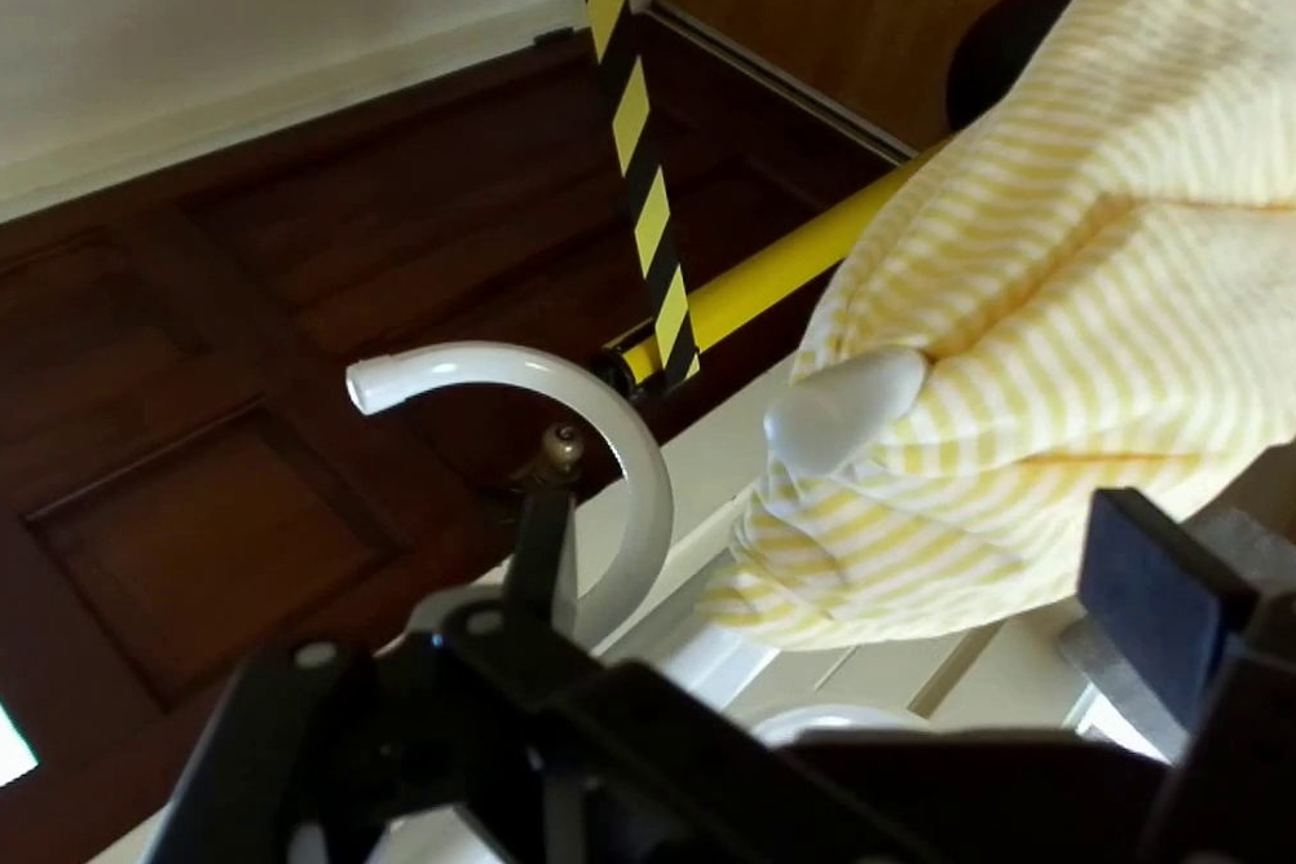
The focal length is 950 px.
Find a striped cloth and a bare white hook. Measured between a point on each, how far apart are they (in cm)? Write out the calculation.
Striped cloth: at (1116, 335), depth ~ 20.8 cm
Bare white hook: at (637, 476), depth ~ 33.4 cm
Gap across the image ~ 11.5 cm
Depth gap = 33.4 - 20.8 = 12.6 cm
Total distance = sqrt(gap across the image**2 + depth gap**2) = sqrt(11.5**2 + 12.6**2) = 17.1 cm
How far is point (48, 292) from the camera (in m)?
1.22
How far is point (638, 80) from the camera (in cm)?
82.3
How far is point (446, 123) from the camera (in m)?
1.63
